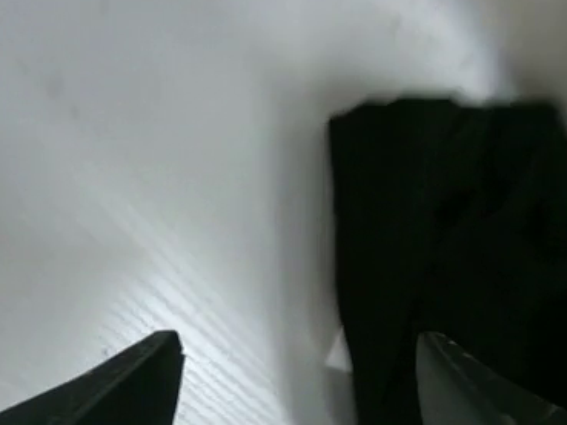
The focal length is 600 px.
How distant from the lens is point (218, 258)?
22.8 cm

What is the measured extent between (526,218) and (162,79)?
195mm

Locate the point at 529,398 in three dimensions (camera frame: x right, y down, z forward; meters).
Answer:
(0.040, 0.030, 0.093)

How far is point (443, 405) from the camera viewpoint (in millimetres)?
118

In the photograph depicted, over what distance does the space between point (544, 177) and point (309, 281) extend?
0.152 m

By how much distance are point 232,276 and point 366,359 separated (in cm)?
7.0

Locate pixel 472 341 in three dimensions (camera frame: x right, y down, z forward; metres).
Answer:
(0.091, 0.062, 0.278)

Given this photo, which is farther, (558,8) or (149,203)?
(558,8)

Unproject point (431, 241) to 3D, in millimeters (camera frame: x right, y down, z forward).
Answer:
(67, 13, 269)

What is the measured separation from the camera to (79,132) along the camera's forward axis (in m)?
0.204

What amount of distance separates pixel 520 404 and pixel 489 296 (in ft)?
0.681

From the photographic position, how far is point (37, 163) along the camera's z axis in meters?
0.198

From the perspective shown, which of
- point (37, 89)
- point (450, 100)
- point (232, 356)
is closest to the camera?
point (37, 89)

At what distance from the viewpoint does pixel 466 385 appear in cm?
10.1

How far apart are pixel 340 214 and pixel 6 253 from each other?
0.126m

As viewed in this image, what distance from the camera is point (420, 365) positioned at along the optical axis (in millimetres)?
149

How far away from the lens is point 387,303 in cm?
25.5

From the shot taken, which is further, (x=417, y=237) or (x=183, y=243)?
(x=417, y=237)

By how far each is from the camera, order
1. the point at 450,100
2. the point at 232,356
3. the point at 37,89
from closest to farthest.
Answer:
the point at 37,89 → the point at 232,356 → the point at 450,100

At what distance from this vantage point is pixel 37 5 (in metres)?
0.199

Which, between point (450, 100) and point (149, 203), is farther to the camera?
point (450, 100)

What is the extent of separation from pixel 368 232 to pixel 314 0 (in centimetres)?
9.5

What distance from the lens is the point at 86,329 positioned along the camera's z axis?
205mm
